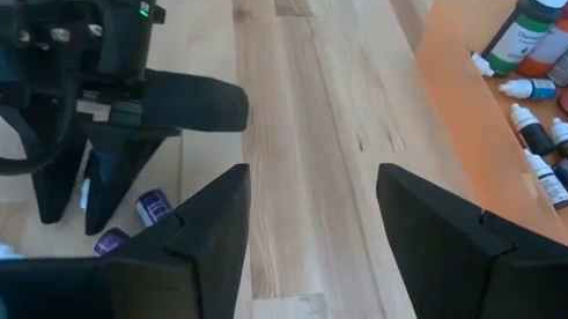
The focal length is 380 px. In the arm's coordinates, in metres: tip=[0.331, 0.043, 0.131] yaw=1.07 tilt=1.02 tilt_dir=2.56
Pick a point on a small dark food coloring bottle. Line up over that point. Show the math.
Small dark food coloring bottle: at (530, 128)
Going straight down, the gripper lands at: (264, 294)
Error right in the picture ≈ 0.214 m
Error up in the picture ≈ 0.126 m
Picture right, in the arm's axes = (cos(yaw), sin(yaw)) = (cos(1.07), sin(1.07)) = (0.480, 0.877)
Picture up, in the arm's axes = (-sin(yaw), cos(yaw)) = (-0.877, 0.480)
Move = error right · picture right + error up · picture up = 0.214 · (0.480, 0.877) + 0.126 · (-0.877, 0.480) = (-0.008, 0.248) m
Target = tip + move = (0.331, 0.043) + (-0.008, 0.248) = (0.323, 0.291) m
Length of the move = √((-0.008)² + 0.248²) = 0.248 m
Lined up already (within 0.02 m)? 0.248 ≥ 0.02, so no
